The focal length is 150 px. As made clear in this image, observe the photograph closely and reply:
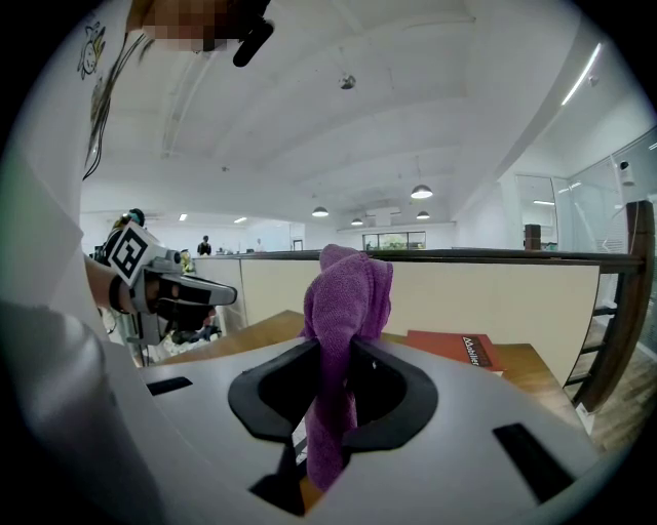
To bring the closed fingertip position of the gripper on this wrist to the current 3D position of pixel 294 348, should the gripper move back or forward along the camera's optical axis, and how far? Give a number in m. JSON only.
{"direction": "back", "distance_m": 0.025}

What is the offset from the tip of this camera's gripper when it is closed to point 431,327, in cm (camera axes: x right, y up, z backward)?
(31.1, -15.7, -31.5)

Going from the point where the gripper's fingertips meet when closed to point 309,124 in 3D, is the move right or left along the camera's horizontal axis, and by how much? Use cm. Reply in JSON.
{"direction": "left", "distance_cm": 53.9}

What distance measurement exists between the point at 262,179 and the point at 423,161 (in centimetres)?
473.3

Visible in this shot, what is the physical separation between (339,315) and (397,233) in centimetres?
637.2

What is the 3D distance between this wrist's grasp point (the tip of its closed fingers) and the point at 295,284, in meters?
0.644

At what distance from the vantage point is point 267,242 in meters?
5.982

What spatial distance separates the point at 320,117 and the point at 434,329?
3774 millimetres

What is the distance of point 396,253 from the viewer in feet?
1.614

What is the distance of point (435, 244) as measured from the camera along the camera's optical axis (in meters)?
5.068

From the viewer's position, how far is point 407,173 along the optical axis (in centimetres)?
398.5

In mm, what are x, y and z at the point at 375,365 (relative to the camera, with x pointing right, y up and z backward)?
(21, -56, -73)

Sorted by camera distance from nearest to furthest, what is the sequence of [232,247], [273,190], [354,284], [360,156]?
[354,284] < [360,156] < [273,190] < [232,247]

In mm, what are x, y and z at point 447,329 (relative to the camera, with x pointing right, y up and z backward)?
(345, -212, -395)

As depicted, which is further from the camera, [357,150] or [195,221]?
[195,221]

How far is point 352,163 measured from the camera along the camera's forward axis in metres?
3.884

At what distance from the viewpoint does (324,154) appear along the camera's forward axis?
11.751 feet

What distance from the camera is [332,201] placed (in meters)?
5.898

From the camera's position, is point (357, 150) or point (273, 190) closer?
point (357, 150)

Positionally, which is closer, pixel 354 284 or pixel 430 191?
pixel 354 284

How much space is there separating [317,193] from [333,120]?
3.049 m

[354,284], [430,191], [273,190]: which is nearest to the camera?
[354,284]

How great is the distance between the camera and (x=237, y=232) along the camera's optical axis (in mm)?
5565

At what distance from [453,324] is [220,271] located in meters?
1.709

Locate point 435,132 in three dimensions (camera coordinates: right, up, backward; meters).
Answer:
(2.151, 2.755, -2.392)

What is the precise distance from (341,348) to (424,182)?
567.2 cm

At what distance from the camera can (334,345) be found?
9.1 centimetres
